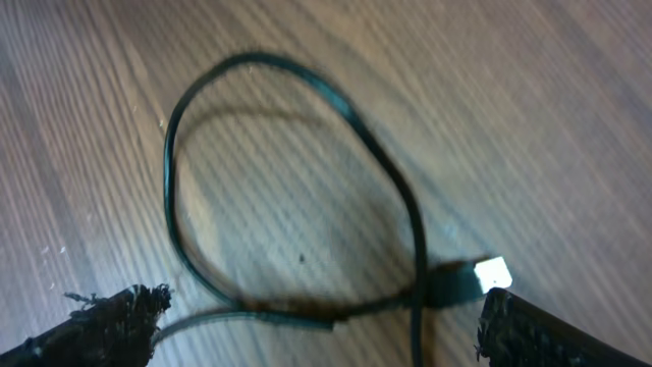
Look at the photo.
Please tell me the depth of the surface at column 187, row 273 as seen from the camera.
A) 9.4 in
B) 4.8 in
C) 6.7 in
C)
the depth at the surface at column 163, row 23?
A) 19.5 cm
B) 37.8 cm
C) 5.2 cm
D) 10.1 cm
A)
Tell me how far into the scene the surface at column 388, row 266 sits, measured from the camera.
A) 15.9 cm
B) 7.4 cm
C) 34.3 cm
A)
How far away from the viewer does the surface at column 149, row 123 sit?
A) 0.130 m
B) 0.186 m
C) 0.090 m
B)
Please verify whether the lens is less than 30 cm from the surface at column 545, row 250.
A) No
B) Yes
B)
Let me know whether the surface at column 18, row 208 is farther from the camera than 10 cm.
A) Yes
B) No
A)
